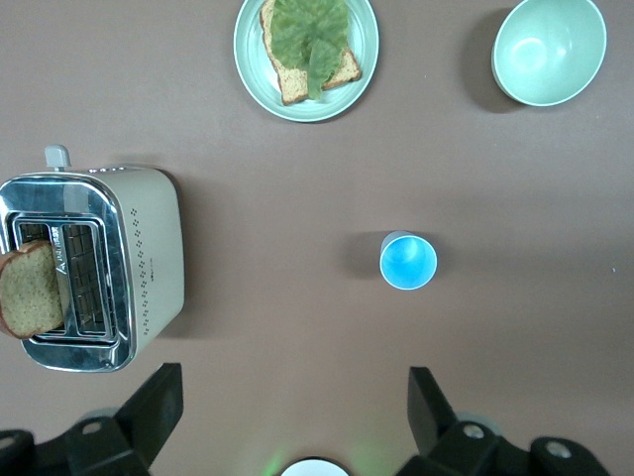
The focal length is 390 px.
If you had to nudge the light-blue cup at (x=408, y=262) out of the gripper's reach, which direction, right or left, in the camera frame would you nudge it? right
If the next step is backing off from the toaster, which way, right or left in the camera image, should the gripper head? right
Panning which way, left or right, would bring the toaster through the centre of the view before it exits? left
